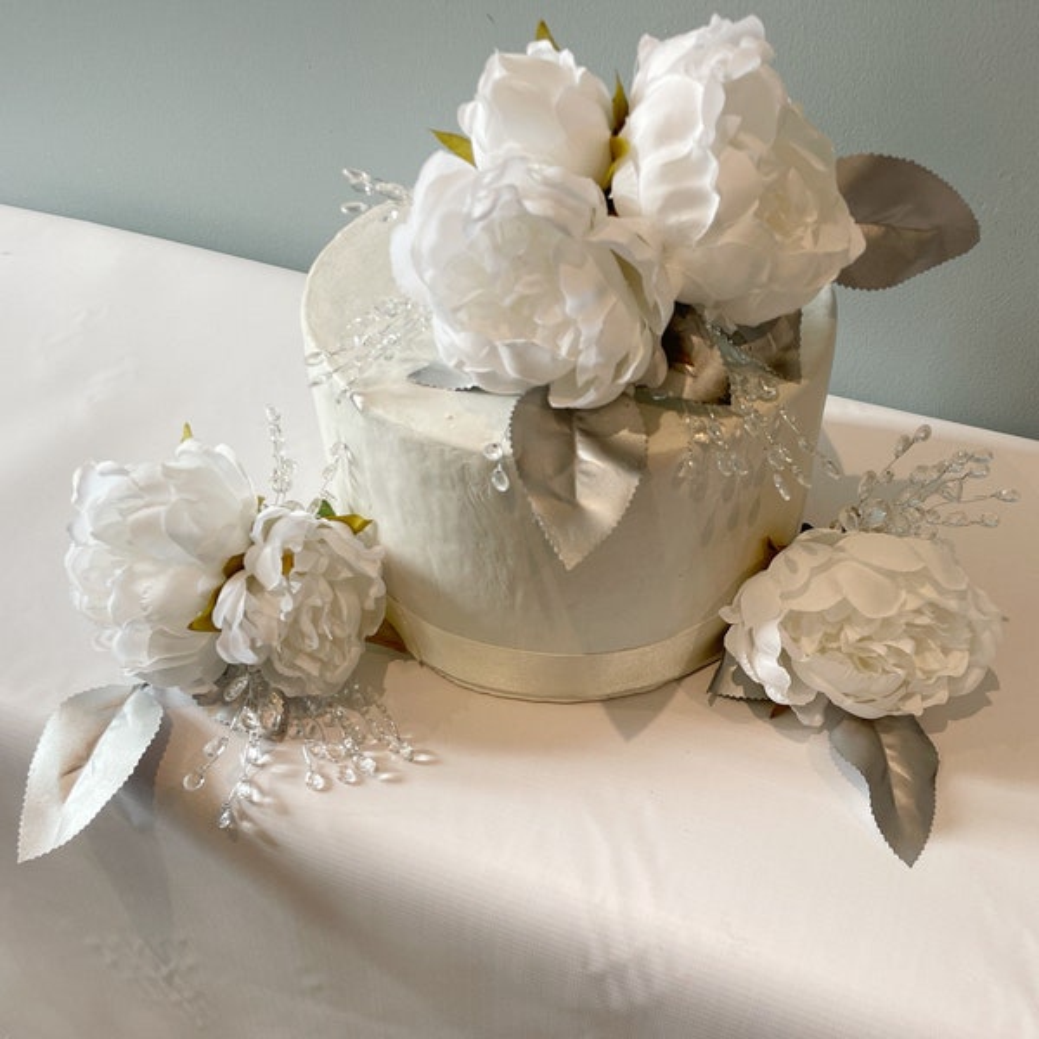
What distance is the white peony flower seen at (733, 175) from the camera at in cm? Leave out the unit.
65.5

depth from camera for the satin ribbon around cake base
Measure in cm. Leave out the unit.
77.9

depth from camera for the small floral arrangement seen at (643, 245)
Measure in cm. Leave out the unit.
65.7

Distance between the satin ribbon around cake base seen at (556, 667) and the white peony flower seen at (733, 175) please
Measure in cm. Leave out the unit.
22.6

